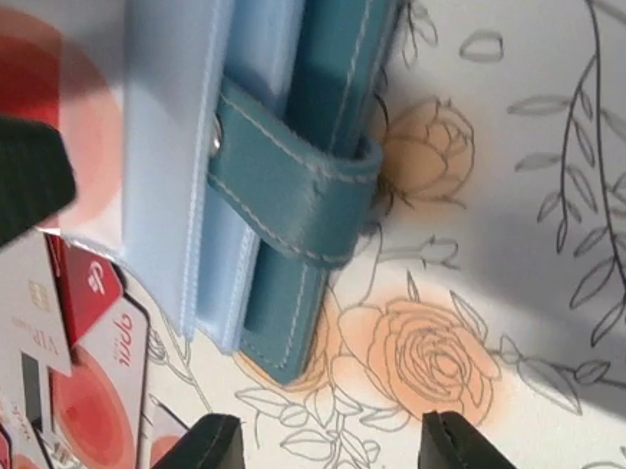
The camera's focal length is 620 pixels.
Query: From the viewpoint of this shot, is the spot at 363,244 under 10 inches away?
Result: Yes.
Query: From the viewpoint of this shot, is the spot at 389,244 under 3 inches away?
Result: No.
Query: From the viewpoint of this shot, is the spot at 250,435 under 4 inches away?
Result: No.
